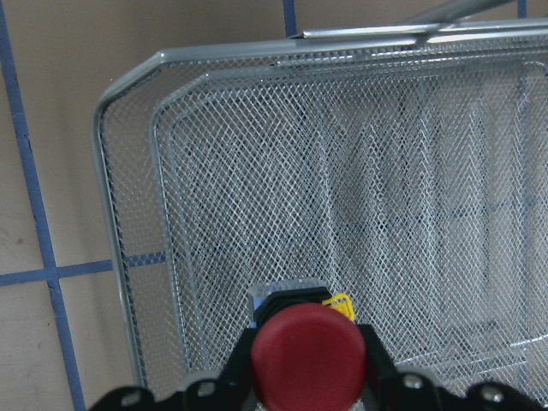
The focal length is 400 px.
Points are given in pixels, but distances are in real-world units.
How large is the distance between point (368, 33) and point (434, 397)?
0.525ft

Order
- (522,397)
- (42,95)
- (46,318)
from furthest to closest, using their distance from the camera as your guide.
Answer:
(46,318) → (42,95) → (522,397)

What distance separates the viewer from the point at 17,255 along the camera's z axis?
33.9 centimetres

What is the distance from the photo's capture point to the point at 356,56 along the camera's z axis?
202mm

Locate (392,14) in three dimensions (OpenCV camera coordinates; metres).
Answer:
(0.107, -0.176, 0.364)

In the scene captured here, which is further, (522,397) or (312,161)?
(312,161)

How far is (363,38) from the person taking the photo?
0.19 metres

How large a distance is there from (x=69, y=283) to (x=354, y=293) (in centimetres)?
25.0

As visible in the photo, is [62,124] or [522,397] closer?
[522,397]

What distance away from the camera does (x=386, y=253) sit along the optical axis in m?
0.34

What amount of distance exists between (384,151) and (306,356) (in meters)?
0.24

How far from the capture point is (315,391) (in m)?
0.13

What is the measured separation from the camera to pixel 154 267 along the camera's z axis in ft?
1.19

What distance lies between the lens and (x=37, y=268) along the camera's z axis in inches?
13.51

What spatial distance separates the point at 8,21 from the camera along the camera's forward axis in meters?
0.31

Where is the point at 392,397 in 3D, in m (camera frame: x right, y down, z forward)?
(0.031, 0.052, 0.107)

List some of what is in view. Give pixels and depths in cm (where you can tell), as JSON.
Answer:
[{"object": "wire-mesh shelf", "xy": [129, 258]}, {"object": "red-capped button", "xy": [308, 354], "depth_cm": 13.4}]

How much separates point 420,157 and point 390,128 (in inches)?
1.38
